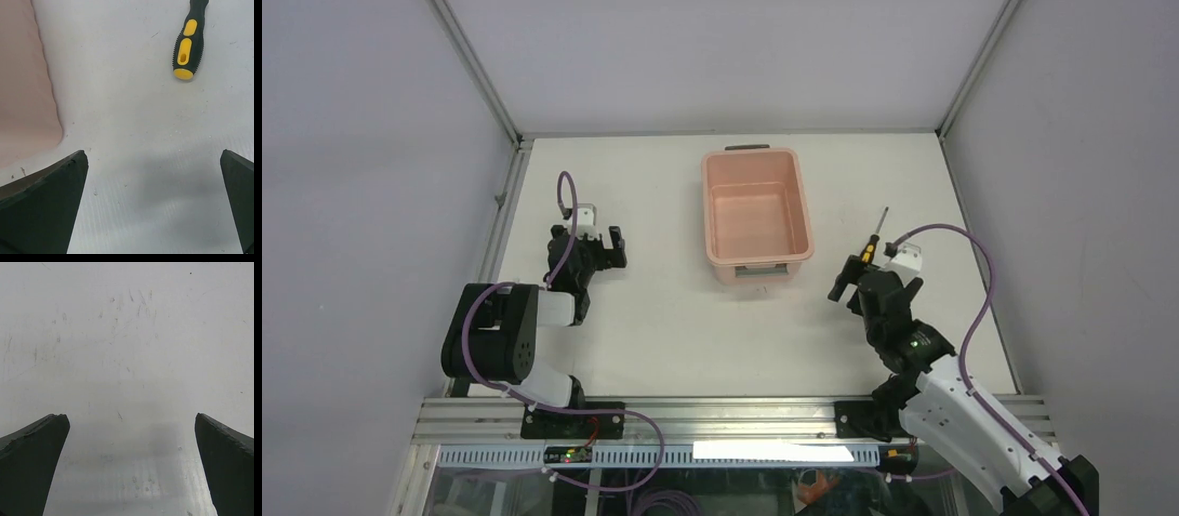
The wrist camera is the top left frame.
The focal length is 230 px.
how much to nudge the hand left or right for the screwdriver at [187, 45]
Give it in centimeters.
3.1 cm to the right
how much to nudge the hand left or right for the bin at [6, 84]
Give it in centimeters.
12.6 cm to the left
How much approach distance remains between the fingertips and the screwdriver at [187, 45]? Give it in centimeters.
12.9 cm
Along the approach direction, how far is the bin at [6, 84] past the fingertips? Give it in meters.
0.069 m
